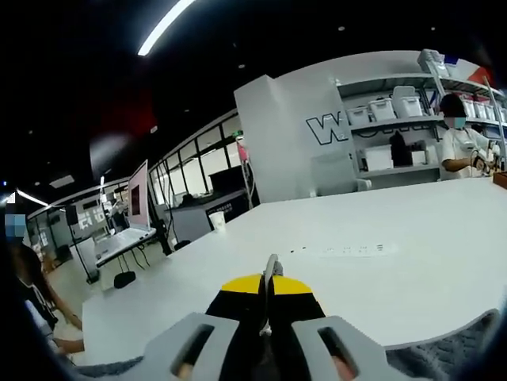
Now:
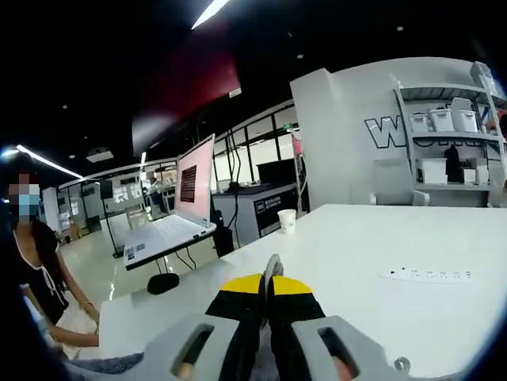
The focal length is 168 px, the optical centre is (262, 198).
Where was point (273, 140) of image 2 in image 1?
[222, 149]
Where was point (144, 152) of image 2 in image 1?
[102, 173]
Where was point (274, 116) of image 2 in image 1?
[222, 125]
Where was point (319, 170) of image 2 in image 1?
[266, 173]
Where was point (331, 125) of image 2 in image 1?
[274, 128]
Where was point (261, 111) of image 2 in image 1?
[209, 122]
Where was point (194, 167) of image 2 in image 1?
[138, 186]
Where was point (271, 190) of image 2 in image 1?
[221, 197]
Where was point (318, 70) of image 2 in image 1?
[260, 77]
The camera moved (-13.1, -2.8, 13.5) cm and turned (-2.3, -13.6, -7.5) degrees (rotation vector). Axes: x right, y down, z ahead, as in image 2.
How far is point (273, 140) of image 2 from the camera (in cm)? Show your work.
Match in image 1: (222, 149)
Lens distortion: small
With the camera's turn undone = (222, 149) rotated by (2.3, 13.6, 7.5) degrees = (269, 141)
Parallax in x = 269 - 273 = -4 px, too small to triangulate
Depth by eye ≈ 376.9 cm
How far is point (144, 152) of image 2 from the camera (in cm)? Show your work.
Match in image 1: (102, 173)
Lens distortion: too large to triangulate
Depth by eye ≈ 53.6 cm
